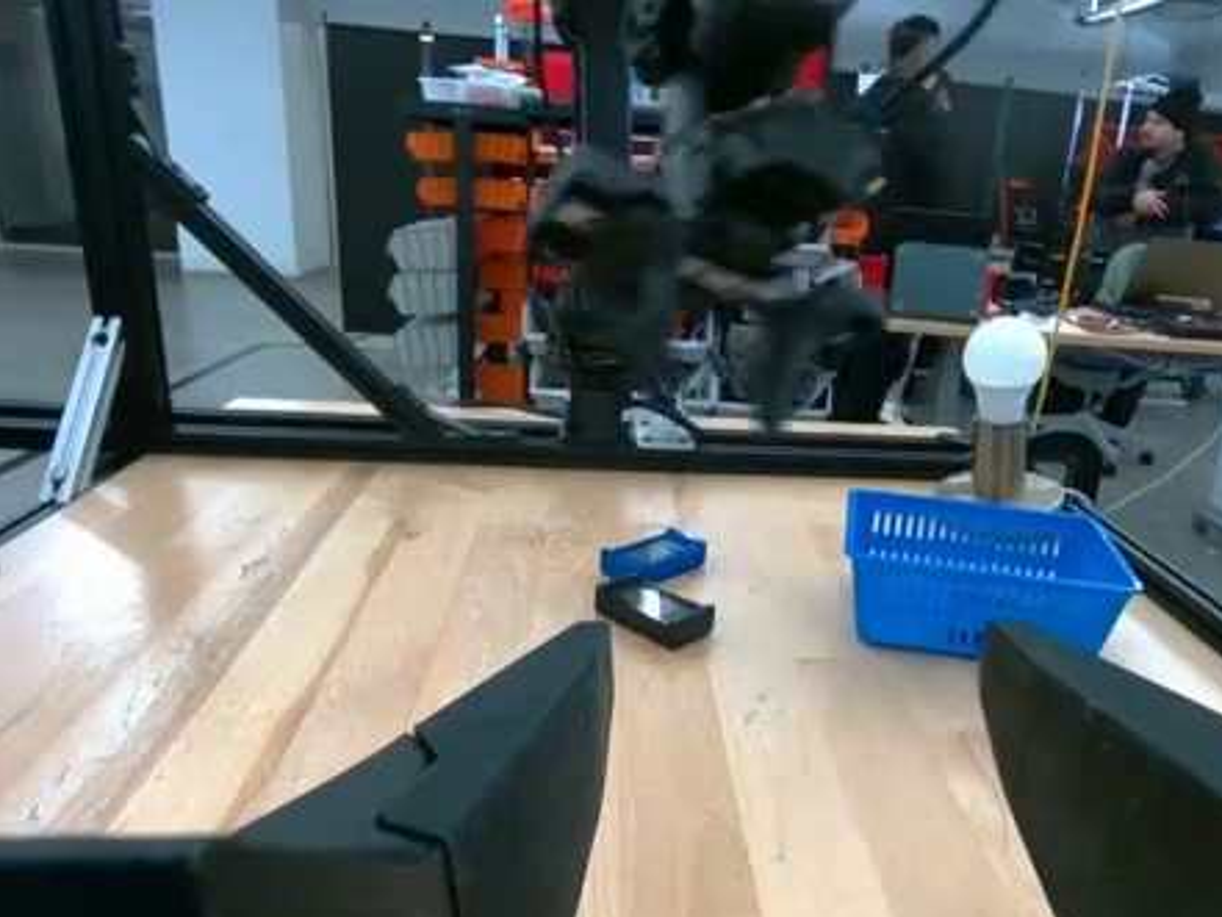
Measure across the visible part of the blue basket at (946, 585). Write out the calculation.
Physical size ≈ 14.0 cm
Edges: (855, 566), (1131, 597)
Size in pixels = √((1131 − 855)² + (597 − 566)²) = 278 px
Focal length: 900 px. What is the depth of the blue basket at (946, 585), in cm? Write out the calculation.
Distance = focal length × physical size / size in pixels = 900 × 14.0 / 278 = 45.3 cm
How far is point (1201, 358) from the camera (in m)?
2.33
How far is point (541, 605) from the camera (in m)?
0.51
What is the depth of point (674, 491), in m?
0.71
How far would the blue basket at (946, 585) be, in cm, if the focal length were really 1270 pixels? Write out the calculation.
Distance = focal length × physical size / size in pixels = 1270 × 14.0 / 278 = 64.0 cm
